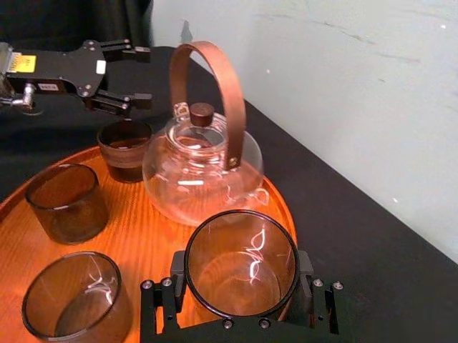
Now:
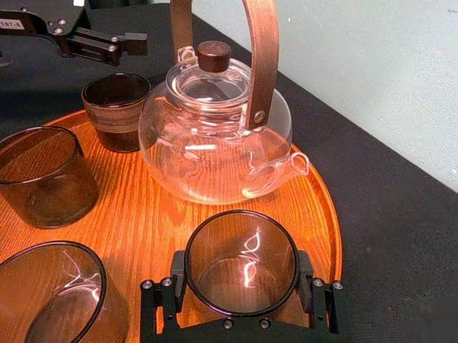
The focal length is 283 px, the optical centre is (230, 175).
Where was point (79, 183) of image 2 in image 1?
[95, 208]
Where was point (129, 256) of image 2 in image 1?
[133, 267]
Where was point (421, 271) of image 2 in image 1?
[360, 278]
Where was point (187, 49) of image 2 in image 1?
[182, 105]
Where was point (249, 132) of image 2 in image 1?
[226, 172]
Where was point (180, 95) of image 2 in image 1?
[176, 143]
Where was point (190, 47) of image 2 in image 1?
[185, 103]
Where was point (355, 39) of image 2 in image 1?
[317, 93]
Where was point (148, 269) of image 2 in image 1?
[148, 276]
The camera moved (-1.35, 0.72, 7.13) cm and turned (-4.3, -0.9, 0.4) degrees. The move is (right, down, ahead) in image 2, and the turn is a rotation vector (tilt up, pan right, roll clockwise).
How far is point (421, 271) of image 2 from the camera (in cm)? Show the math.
In image 1: (360, 278)
Lens distortion: small
With the camera's turn undone = (360, 278) rotated by (4.3, 0.9, -0.4) degrees = (363, 254)
Parallax in x = 363 - 421 = -58 px
Pixels from centre = 363 - 230 = 133 px
Depth = (focal length * move right - pixels from centre * move ahead) / parallax = (283 * (-1.35) - 133 * 7.13) / (-58) = (-382.05 - 948.29) / (-58) = -1330.34 / (-58) = 22.9 cm
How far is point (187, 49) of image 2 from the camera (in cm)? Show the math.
In image 1: (182, 105)
Lens distortion: small
With the camera's turn undone = (182, 105) rotated by (4.3, 0.9, -0.4) degrees = (185, 83)
Parallax in y = 83 - 49 = 34 px
Pixels from centre = 83 - 175 = -92 px
Depth = (focal length * move down - pixels from centre * move ahead) / parallax = (283 * 0.72 - (-92) * 7.13) / 34 = (203.76 - (-655.96)) / 34 = 859.72 / 34 = 25.3 cm
